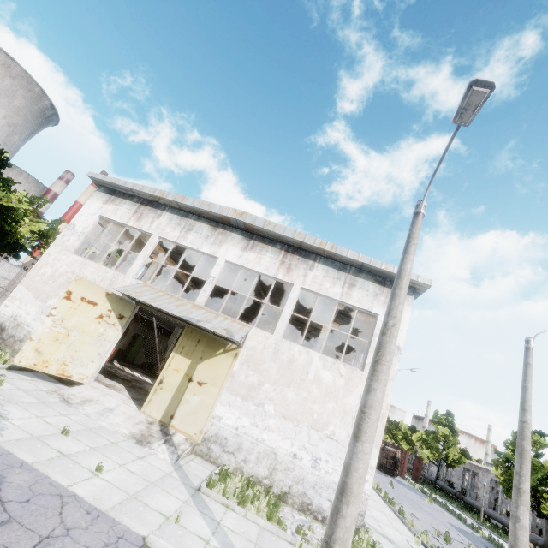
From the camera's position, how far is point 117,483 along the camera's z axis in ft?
21.4

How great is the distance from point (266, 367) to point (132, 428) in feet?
17.7

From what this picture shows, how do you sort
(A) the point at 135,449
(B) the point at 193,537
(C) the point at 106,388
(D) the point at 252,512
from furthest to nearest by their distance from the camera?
(C) the point at 106,388 → (A) the point at 135,449 → (D) the point at 252,512 → (B) the point at 193,537

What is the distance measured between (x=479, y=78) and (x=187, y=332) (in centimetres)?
1261

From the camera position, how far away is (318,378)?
11414mm

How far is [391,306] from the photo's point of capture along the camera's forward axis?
6.02m

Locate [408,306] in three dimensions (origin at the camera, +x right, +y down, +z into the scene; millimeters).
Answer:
(6118, 1495, 12430)

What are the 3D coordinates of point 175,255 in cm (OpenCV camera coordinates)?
(-848, -159, 2370)

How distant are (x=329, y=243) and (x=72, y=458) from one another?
11.7m

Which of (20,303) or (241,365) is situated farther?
(20,303)

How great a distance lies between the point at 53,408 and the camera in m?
9.04

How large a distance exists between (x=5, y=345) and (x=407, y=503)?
2688 centimetres

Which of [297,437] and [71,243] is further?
[71,243]

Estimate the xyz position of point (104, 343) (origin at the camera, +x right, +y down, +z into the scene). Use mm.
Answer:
(-7618, 3128, 12281)

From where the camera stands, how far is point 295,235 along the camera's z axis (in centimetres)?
1362

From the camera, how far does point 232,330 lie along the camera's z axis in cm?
1146

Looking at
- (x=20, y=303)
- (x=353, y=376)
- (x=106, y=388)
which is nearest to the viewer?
(x=353, y=376)

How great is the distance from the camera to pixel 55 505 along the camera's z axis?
4988mm

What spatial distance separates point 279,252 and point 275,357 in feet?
17.0

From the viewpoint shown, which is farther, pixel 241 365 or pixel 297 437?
pixel 241 365

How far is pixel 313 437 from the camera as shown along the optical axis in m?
10.6

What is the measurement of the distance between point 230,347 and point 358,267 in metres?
7.12

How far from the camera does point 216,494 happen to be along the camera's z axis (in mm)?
7824
